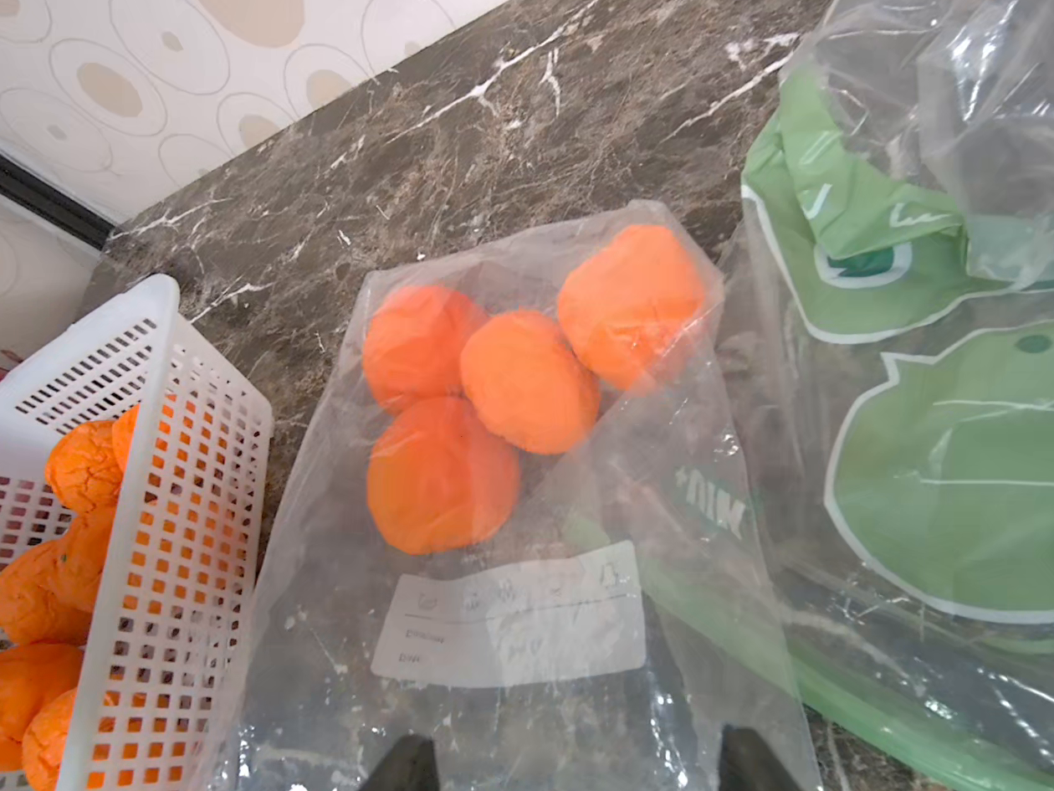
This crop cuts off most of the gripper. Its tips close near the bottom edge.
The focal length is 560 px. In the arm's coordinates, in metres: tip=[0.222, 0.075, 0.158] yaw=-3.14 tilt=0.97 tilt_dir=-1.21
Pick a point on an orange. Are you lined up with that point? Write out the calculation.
Orange: pixel (442, 470)
Where the gripper would land if lowered straight down: (755, 735)
Error right in the image ≈ -0.125 m
Error up in the image ≈ 0.105 m
Image right, in the arm's axes = (cos(yaw), sin(yaw)) = (cos(-3.14), sin(-3.14)) = (-1.000, -0.002)
Image up, in the arm's axes = (-sin(yaw), cos(yaw)) = (0.002, -1.000)
Move = error right × image right + error up × image up = -0.125 × (-1.000, -0.002) + 0.105 × (0.002, -1.000) = (0.125, -0.105) m
Goal = tip + move = (0.222, 0.075) + (0.125, -0.105) = (0.347, -0.030) m
Distance to move = √(0.125² + (-0.105)²) = 0.163 m
Lined up (within 0.02 m)? 0.163 ≥ 0.02, so no
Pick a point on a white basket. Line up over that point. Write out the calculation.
White basket: pixel (202, 561)
Where the gripper would land if lowered straight down: (755, 735)
Error right in the image ≈ -0.300 m
Error up in the image ≈ 0.080 m
Image right, in the arm's axes = (cos(yaw), sin(yaw)) = (cos(-3.14), sin(-3.14)) = (-1.000, -0.002)
Image up, in the arm's axes = (-sin(yaw), cos(yaw)) = (0.002, -1.000)
Move = error right × image right + error up × image up = -0.300 × (-1.000, -0.002) + 0.080 × (0.002, -1.000) = (0.300, -0.079) m
Goal = tip + move = (0.222, 0.075) + (0.300, -0.079) = (0.522, -0.004) m
Distance to move = √(0.300² + (-0.079)²) = 0.310 m
Lined up before moving (within 0.02 m)? 0.310 ≥ 0.02, so no
